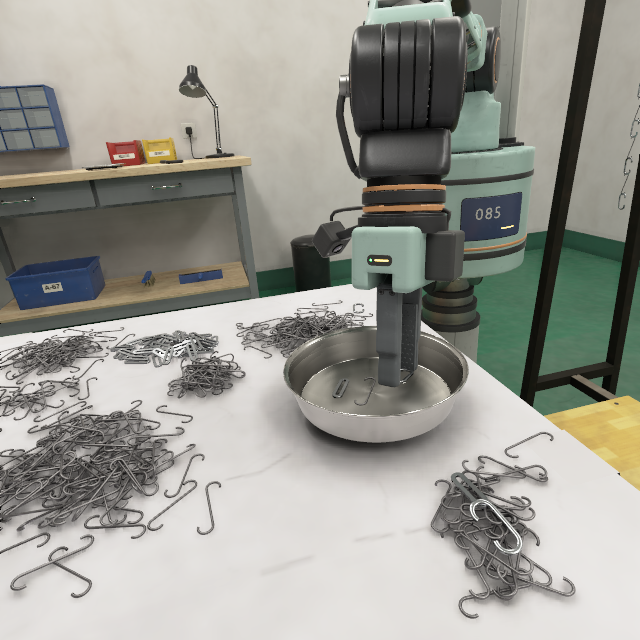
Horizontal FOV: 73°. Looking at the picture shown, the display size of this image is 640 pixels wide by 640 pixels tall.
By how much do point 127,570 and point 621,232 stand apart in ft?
11.84

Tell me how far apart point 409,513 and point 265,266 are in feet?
9.23

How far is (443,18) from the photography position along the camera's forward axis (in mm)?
284

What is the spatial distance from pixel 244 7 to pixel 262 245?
135.5 centimetres

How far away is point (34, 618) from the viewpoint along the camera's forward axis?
22.2 centimetres

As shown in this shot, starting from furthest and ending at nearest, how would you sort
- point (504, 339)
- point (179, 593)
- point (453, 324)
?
1. point (504, 339)
2. point (453, 324)
3. point (179, 593)

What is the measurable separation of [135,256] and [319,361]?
8.766 feet

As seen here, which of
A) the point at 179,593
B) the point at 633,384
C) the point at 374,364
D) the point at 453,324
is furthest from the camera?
the point at 633,384

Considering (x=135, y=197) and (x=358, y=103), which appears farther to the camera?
(x=135, y=197)

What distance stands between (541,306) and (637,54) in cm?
276.9

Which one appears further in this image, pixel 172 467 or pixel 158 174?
pixel 158 174

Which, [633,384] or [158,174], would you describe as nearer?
[633,384]

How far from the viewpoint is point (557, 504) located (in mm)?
263

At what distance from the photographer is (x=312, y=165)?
2836mm

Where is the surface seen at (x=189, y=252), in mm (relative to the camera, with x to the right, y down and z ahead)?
(-859, -444, 2840)

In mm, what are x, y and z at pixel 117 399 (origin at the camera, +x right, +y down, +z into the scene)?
(-195, 77, 415)

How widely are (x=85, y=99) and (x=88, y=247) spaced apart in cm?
83.6

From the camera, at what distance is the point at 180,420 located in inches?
14.76

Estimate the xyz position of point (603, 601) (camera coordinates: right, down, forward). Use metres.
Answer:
(0.137, 0.136, 0.208)

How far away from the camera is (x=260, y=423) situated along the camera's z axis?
1.188ft

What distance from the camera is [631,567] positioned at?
223 mm

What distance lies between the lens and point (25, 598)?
0.23 meters

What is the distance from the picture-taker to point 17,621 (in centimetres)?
22.1
